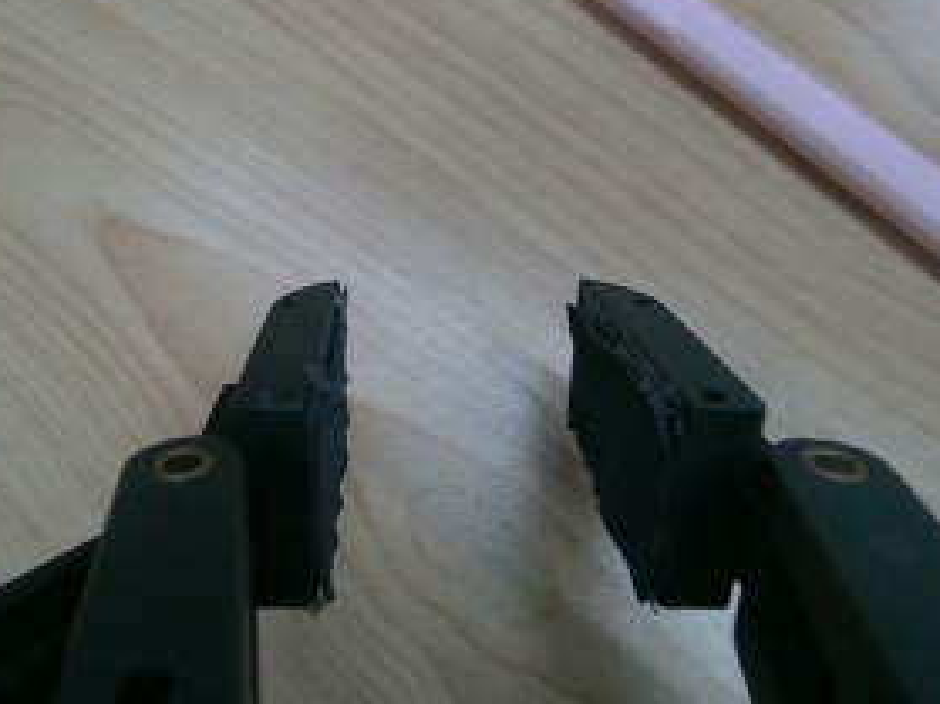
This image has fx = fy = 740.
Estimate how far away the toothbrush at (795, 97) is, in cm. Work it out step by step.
Physical size ≈ 1.4 cm
Edges: (769, 134), (810, 76)
Apparent size = sqrt((810 - 769)^2 + (134 - 76)^2) = 71 px
Distance = focal length * physical size / apparent size = 740 * 1.4 / 71 = 14.6 cm
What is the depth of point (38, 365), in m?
0.13
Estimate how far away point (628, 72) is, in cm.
14.7
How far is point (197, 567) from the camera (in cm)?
5.5
